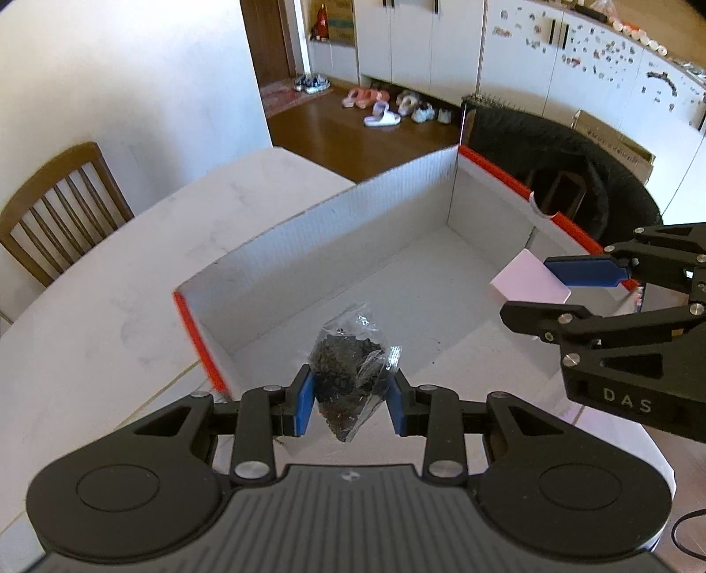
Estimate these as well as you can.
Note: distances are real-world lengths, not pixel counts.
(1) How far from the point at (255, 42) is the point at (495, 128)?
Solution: 2.68 m
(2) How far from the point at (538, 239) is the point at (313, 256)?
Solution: 0.20 m
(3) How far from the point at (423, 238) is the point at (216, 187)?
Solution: 0.31 m
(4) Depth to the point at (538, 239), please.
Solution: 0.26 m
